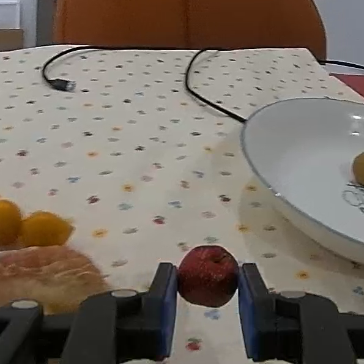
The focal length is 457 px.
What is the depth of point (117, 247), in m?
0.247
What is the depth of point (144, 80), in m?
0.460
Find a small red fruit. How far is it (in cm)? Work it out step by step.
Position in the image: (208, 275)
Opposite edges: (208, 245), (208, 307)
Size in the image = 307 - 245 = 62 px
Physical size ≈ 2.1 cm
Distance from the camera = focal length * physical size / size in the image = 457 * 2.1 / 62 = 15.5 cm
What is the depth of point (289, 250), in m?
0.269
